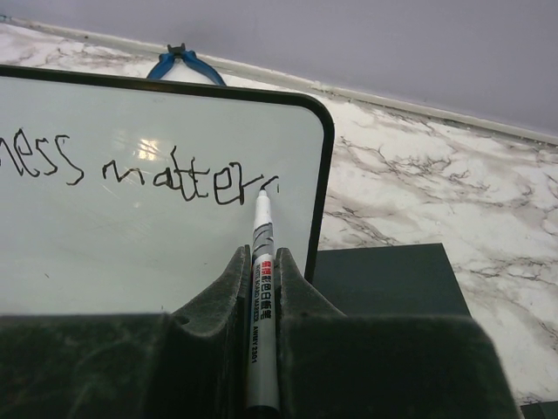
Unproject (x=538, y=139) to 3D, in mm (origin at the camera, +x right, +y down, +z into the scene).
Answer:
(379, -107, 498)

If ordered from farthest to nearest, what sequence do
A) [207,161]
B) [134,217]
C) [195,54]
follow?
[195,54] → [134,217] → [207,161]

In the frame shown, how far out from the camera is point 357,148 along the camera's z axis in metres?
0.46

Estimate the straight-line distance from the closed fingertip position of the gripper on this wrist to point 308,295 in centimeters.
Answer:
5.6

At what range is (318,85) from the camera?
1.777ft

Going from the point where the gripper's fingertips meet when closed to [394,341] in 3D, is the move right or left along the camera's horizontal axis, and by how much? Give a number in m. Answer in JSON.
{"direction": "right", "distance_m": 0.017}

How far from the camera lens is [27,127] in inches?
7.74

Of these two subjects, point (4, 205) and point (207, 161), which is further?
point (4, 205)

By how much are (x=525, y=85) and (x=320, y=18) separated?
0.30 meters

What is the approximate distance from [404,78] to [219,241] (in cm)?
42.5

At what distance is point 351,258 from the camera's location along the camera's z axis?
1.086ft

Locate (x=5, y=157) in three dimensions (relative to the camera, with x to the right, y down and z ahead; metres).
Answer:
(-0.171, -0.034, 0.209)

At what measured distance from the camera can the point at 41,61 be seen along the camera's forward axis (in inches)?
21.20

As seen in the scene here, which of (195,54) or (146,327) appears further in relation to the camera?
(195,54)

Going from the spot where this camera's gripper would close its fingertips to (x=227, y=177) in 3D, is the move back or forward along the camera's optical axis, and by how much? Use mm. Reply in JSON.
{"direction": "forward", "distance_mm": 47}

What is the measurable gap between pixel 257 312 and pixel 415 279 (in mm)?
259

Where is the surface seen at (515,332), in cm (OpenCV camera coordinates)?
(22.3, 11.5, 32.2)

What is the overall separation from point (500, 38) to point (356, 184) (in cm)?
26.2

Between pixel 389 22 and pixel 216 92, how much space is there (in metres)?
0.38

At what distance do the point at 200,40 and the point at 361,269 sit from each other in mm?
463

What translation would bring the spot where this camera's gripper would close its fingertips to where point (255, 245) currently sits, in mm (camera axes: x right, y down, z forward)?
(-6, -5, 1)

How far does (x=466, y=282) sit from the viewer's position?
0.35 metres

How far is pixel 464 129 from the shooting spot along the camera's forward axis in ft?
1.62

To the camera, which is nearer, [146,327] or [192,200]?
[146,327]

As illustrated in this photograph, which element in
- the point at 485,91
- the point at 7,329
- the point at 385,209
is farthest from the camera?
the point at 485,91

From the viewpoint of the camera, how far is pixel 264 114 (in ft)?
0.57

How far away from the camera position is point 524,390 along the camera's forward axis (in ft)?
0.96
